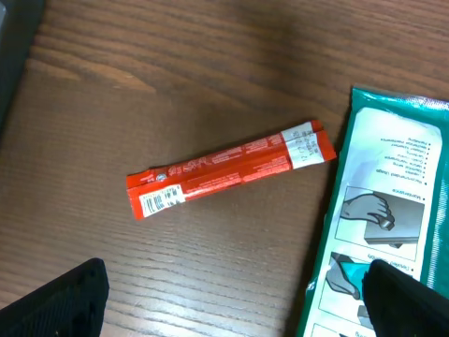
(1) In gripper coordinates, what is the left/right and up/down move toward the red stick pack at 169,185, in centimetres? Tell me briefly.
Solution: Shift 4.7 cm left and 4.0 cm down.
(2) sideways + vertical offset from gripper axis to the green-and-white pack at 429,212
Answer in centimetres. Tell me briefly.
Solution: Shift 13.0 cm right and 4.1 cm down.
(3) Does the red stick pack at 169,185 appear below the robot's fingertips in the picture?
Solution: No.
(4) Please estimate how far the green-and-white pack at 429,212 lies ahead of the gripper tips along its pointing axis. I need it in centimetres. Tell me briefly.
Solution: 9.6 cm or so.
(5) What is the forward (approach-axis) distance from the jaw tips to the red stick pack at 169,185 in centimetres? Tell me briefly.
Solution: The red stick pack at 169,185: 12.9 cm.
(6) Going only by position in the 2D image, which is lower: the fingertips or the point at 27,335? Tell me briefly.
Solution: In the 2D image, the point at 27,335 appears lower than the fingertips.
